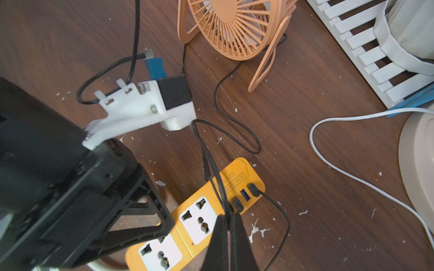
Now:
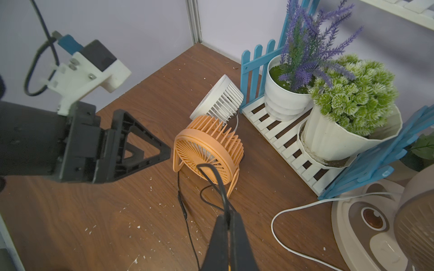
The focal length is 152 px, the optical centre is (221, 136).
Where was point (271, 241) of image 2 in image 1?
[305, 151]
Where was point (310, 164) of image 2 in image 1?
[389, 62]
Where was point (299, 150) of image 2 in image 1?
[374, 41]
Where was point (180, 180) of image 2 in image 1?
[186, 57]
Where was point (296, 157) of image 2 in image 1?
[368, 50]
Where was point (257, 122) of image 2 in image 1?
out of view
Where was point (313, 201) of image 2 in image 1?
[379, 112]
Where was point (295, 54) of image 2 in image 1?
out of view
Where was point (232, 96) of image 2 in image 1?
out of view
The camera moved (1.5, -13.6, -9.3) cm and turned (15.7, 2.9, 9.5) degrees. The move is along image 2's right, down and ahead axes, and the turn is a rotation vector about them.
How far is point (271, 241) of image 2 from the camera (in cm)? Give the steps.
Match in image 1: (305, 151)
Lens distortion: small, but non-square pixels can throw off triangulation
Depth by eye ≈ 29.9 cm
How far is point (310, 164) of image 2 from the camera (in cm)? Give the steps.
Match in image 1: (389, 62)
Lens distortion: small, but non-square pixels can throw off triangulation
Depth by eye ≈ 36.2 cm
